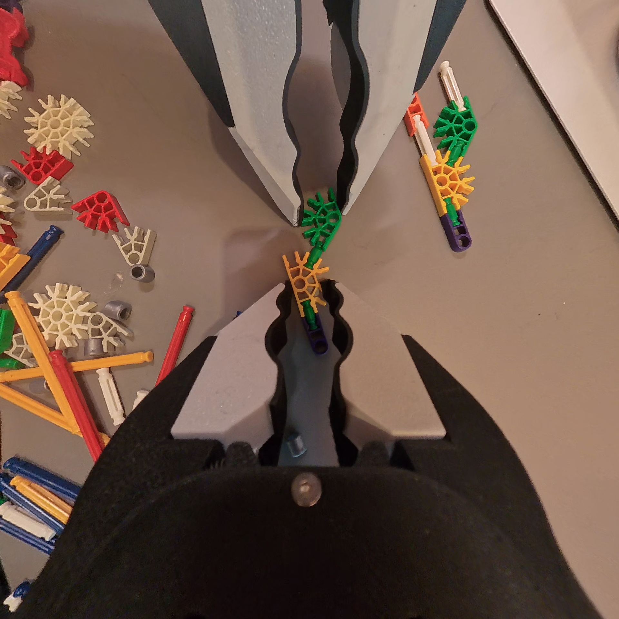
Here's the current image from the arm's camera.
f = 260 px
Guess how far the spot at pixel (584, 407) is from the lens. around 5.9 in
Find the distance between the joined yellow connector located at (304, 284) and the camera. around 6.1 in
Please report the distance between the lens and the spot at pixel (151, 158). around 6.3 in
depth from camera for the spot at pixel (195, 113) around 6.4 in
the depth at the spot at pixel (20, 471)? around 5.6 in
